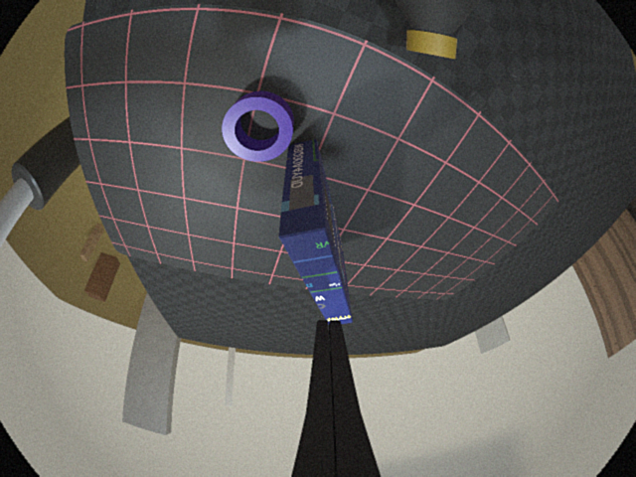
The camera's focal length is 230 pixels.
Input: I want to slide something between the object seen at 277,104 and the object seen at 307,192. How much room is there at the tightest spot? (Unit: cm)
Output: 0.4 cm
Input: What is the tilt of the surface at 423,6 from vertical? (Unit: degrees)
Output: 40°
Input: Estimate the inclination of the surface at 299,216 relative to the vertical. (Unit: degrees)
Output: 0°
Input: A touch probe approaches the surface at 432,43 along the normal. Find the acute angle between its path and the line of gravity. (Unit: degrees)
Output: 25°
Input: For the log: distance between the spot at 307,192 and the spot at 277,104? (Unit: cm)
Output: 6.4 cm
